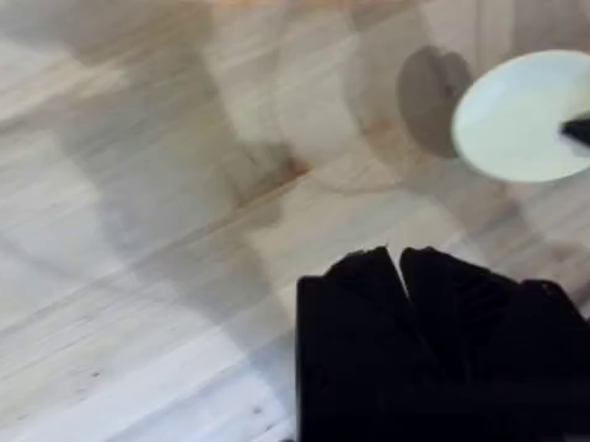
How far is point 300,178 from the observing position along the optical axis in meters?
0.407

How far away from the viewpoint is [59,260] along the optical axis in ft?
1.166

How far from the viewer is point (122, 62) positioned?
1.093ft

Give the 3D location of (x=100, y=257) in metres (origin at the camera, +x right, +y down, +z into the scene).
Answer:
(-0.159, 0.030, 0.365)

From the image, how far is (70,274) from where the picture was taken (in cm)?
36.1

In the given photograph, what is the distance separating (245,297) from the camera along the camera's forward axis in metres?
0.419

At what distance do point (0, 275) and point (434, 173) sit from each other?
395 mm

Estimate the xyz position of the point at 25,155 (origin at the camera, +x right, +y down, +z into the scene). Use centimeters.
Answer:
(-19.8, -4.8, 32.8)

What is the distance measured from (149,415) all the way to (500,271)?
40.9cm

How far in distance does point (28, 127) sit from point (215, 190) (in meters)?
0.145

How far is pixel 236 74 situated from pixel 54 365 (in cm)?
28.7

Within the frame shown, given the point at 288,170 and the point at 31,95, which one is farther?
the point at 288,170

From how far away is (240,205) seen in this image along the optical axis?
1.292ft

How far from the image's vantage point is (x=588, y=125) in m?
0.319

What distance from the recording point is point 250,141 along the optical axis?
382mm

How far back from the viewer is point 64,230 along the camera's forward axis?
350 millimetres

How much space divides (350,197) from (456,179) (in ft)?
0.399

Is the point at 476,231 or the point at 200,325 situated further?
the point at 476,231

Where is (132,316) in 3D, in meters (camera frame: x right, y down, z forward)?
(-0.141, 0.083, 0.387)

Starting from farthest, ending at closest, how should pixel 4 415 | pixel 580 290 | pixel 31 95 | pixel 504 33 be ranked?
pixel 580 290 > pixel 504 33 > pixel 4 415 > pixel 31 95

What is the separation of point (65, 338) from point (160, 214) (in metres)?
0.131

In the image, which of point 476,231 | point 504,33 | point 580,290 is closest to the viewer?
point 504,33
